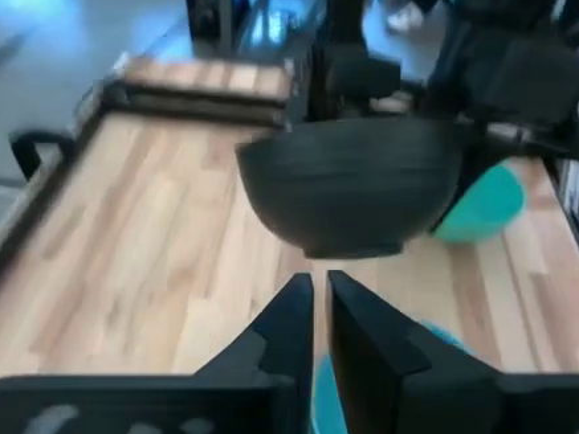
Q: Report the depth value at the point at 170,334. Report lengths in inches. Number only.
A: 18.3
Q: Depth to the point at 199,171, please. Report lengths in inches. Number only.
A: 25.0
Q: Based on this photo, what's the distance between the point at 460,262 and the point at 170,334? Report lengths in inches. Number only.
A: 14.5
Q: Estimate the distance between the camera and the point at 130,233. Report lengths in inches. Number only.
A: 21.8
